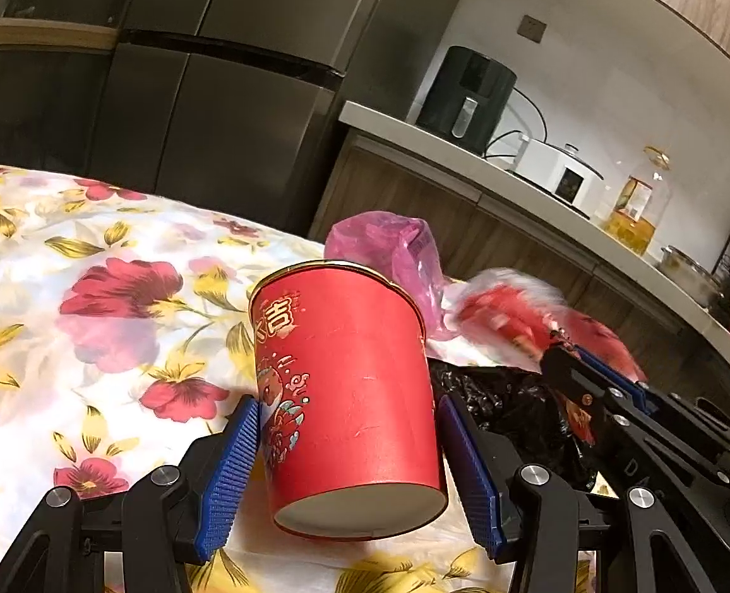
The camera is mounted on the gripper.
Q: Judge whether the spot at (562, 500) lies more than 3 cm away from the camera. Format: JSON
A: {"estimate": true}
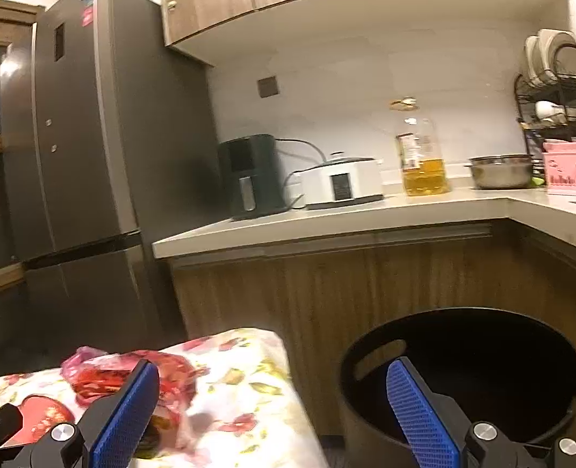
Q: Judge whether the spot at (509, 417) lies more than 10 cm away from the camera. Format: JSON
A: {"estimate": true}
